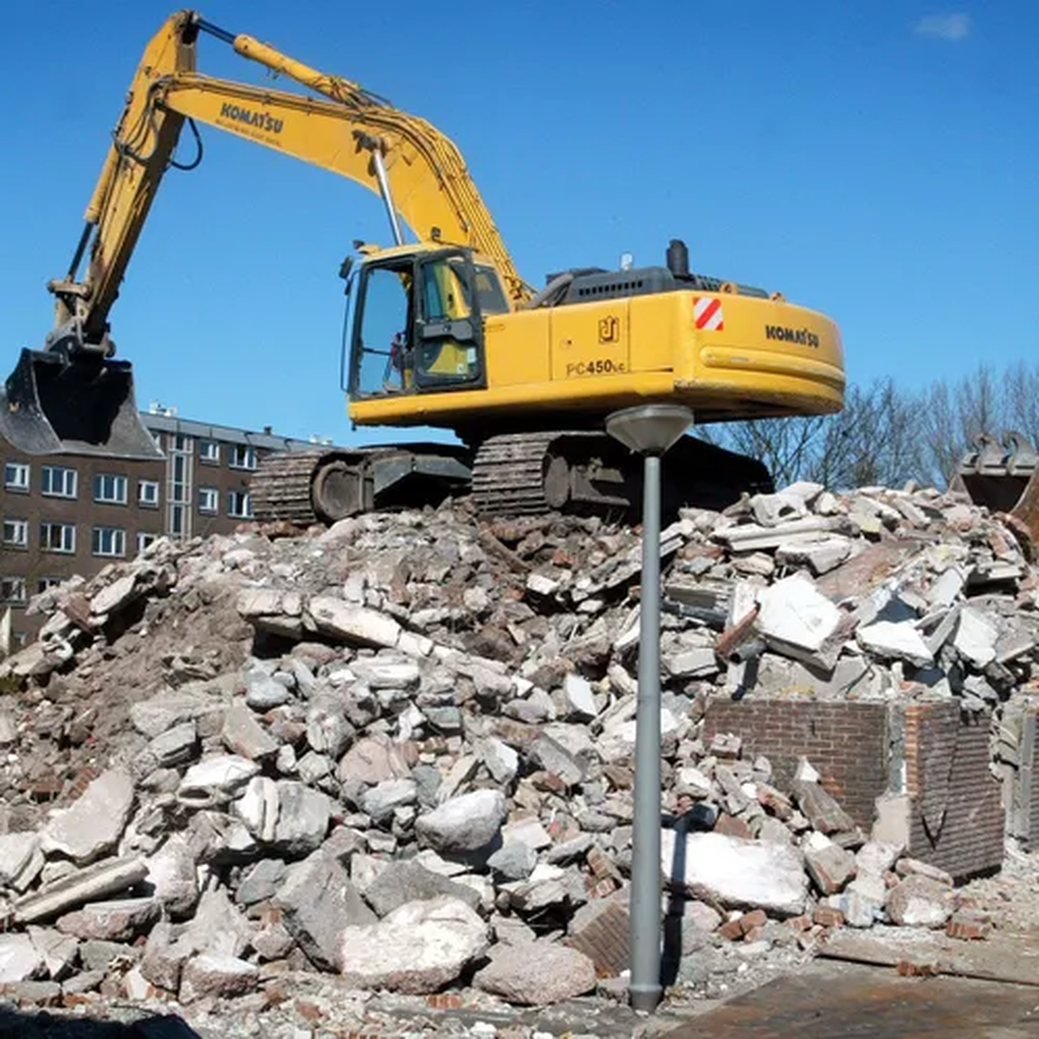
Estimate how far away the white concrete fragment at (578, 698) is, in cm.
1271.1
